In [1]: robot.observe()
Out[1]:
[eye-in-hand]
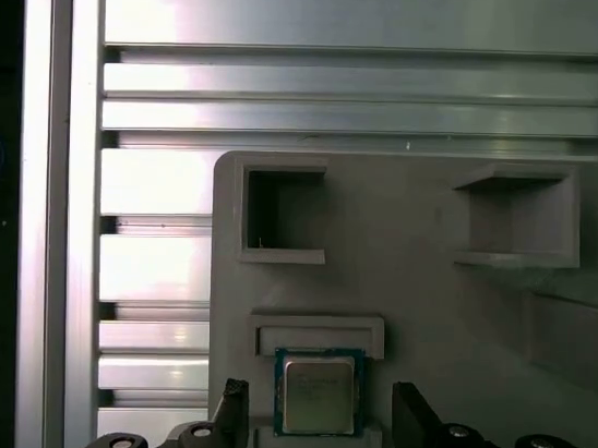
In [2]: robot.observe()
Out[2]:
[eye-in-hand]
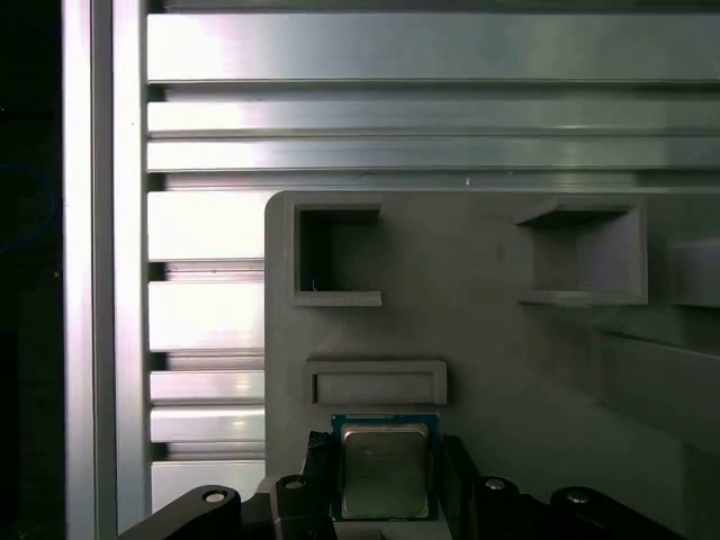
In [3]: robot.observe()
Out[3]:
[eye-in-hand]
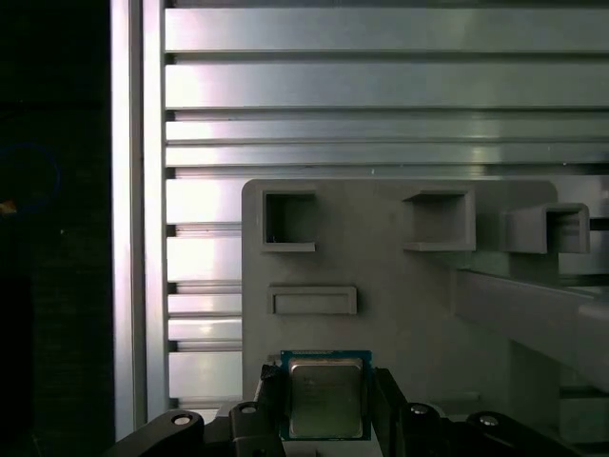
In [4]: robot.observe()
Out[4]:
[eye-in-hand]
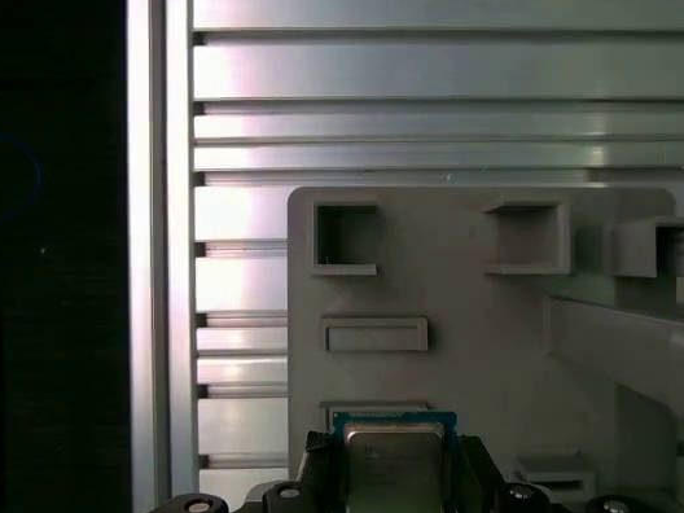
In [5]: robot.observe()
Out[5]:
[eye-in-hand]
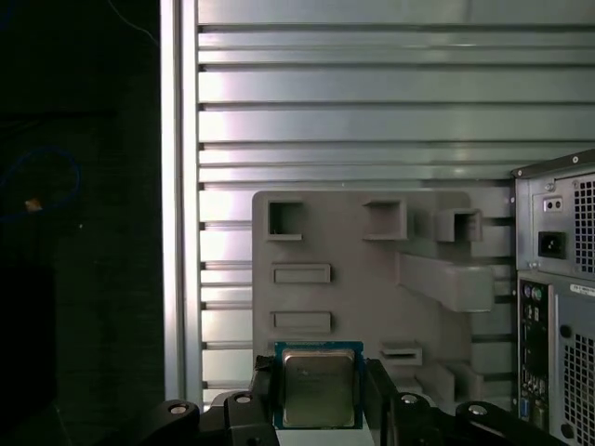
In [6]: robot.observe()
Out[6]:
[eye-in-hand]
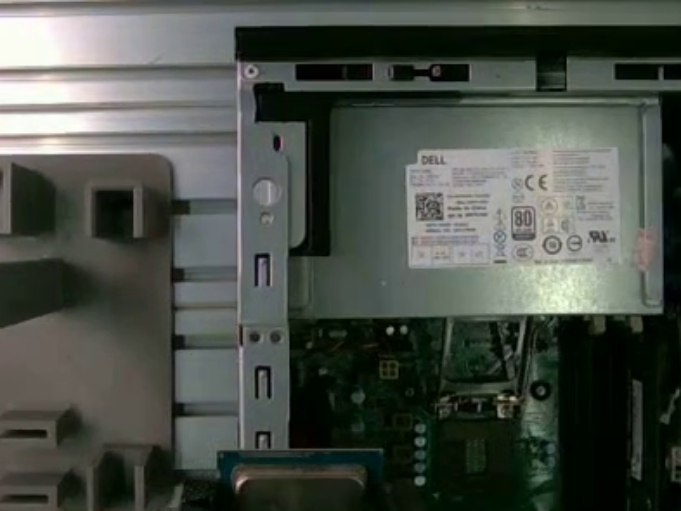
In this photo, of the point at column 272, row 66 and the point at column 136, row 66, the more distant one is the point at column 136, row 66.
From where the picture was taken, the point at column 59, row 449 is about 384 mm away.
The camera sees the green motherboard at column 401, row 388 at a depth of 394 mm.
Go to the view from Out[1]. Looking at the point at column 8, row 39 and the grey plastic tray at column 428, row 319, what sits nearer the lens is the grey plastic tray at column 428, row 319.
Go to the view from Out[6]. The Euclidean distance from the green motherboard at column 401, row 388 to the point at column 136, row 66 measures 242 mm.
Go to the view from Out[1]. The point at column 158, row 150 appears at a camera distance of 200 mm.
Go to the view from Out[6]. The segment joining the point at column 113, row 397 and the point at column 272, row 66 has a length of 239 mm.
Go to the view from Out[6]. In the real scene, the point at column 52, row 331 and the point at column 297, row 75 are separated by 236 mm, point to point.
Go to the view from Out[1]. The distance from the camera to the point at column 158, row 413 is 197 mm.
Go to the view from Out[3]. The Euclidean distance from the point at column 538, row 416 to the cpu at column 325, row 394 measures 198 mm.
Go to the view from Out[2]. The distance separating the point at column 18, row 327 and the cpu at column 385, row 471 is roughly 1204 mm.
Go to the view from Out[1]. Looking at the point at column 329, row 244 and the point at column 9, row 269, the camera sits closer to the point at column 329, row 244.
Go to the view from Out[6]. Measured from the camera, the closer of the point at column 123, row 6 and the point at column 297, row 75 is the point at column 297, row 75.
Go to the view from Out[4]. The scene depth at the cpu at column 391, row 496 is 146 mm.
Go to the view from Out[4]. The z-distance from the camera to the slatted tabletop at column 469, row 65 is 287 mm.
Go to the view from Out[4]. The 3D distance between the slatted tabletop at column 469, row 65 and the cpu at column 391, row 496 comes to 235 mm.
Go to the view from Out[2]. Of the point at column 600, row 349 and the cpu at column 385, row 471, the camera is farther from the point at column 600, row 349.
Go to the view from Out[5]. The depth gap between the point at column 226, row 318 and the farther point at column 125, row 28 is 826 mm.
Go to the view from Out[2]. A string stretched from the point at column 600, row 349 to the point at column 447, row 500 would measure 105 mm.
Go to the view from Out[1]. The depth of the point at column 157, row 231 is 201 mm.
